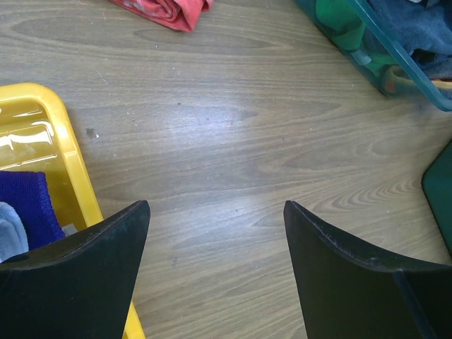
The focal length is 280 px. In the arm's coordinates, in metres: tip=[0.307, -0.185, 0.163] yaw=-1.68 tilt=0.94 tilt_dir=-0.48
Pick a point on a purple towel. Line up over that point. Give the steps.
Purple towel: pixel (24, 190)
Where the gripper would land: (159, 188)
Error right in the picture ≈ -0.101 m
Error up in the picture ≈ 0.008 m
Picture right, in the arm's axes = (cos(yaw), sin(yaw)) = (cos(-1.68), sin(-1.68)) = (-0.109, -0.994)
Picture up, in the arm's axes = (-sin(yaw), cos(yaw)) = (0.994, -0.109)
Move = error right · picture right + error up · picture up = -0.101 · (-0.109, -0.994) + 0.008 · (0.994, -0.109) = (0.019, 0.100) m
New position = tip + move = (0.307, -0.185) + (0.019, 0.100) = (0.326, -0.085) m
Length of the move = √(0.019² + 0.100²) = 0.102 m
Lined up to begin with (within 0.02 m)? 0.102 ≥ 0.02, so no
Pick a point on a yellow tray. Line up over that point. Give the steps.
Yellow tray: pixel (38, 141)
Where the gripper would land: (159, 188)
Error right in the picture ≈ -0.101 m
Error up in the picture ≈ 0.044 m
Picture right, in the arm's axes = (cos(yaw), sin(yaw)) = (cos(-1.68), sin(-1.68)) = (-0.109, -0.994)
Picture up, in the arm's axes = (-sin(yaw), cos(yaw)) = (0.994, -0.109)
Move = error right · picture right + error up · picture up = -0.101 · (-0.109, -0.994) + 0.044 · (0.994, -0.109) = (0.055, 0.096) m
New position = tip + move = (0.307, -0.185) + (0.055, 0.096) = (0.362, -0.089) m
Length of the move = √(0.055² + 0.096²) = 0.111 m
Lined up to begin with (within 0.02 m)? 0.111 ≥ 0.02, so no
